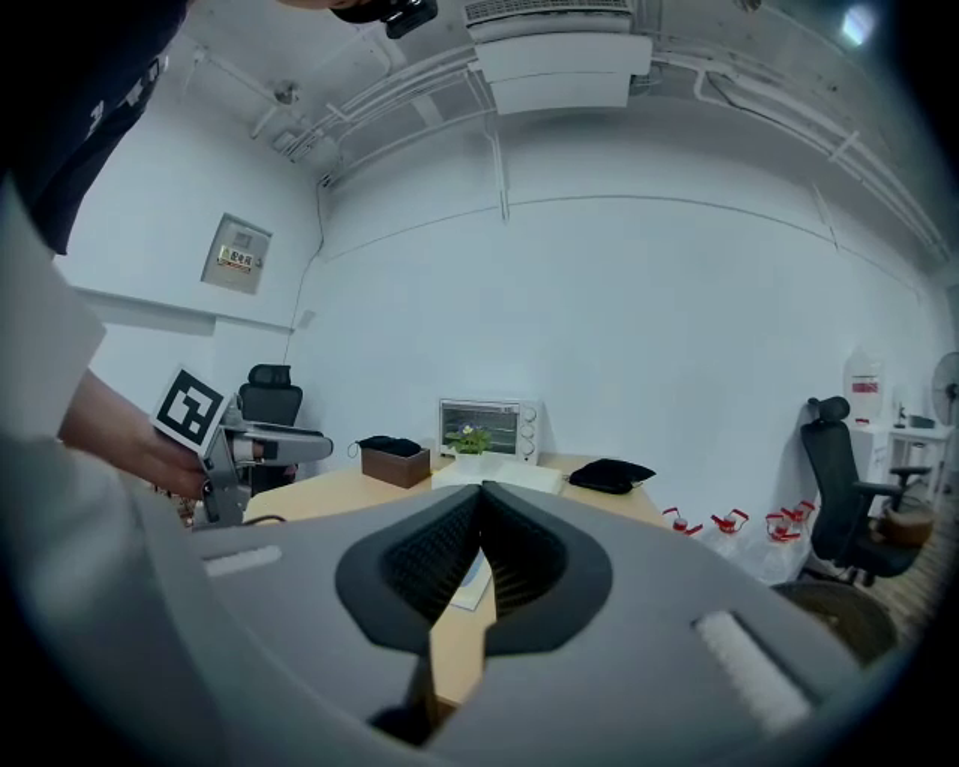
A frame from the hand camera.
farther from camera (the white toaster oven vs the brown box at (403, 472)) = the white toaster oven
